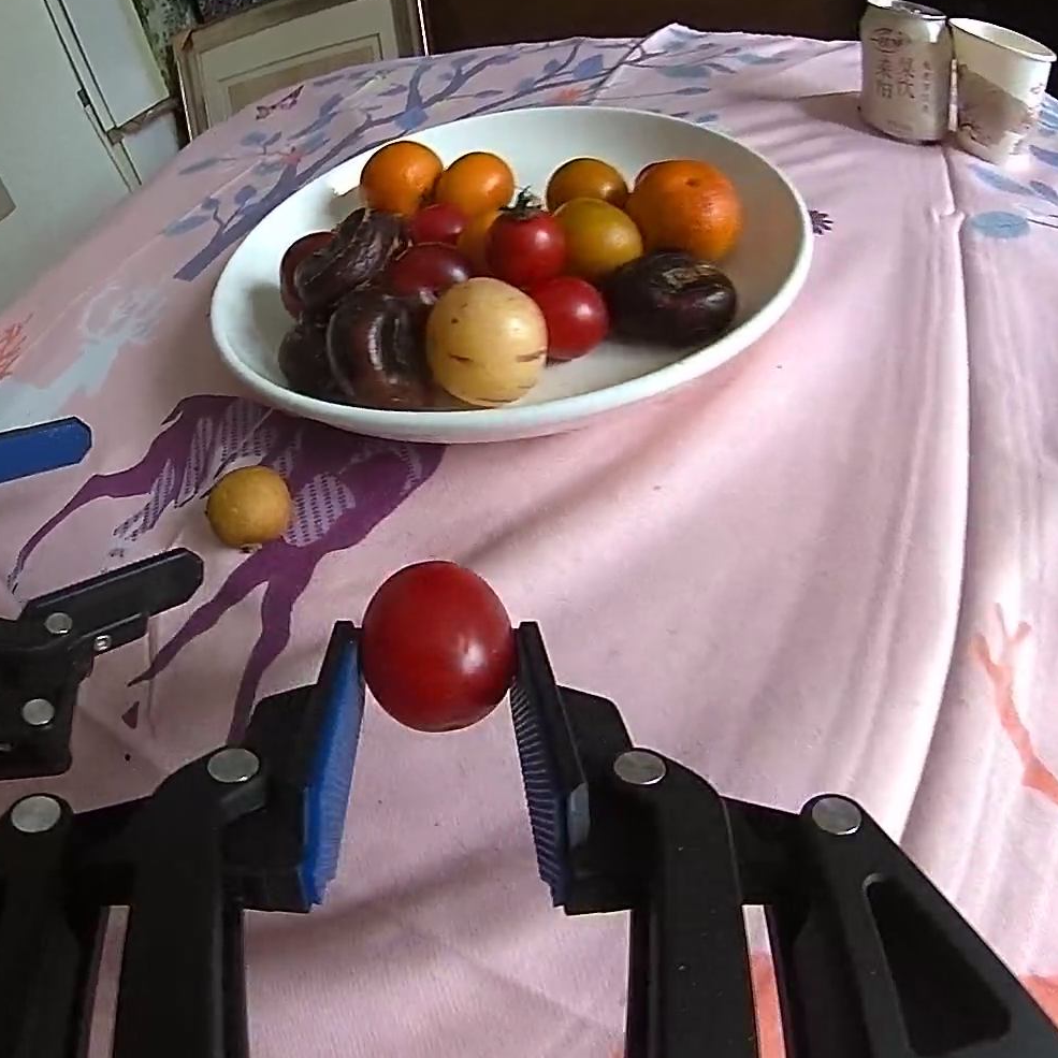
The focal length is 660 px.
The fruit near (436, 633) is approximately 2.7cm in width.
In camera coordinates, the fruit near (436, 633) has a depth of 11.0cm.
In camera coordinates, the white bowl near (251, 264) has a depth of 30.0cm.
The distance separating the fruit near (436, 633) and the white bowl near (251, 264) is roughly 24.6cm.
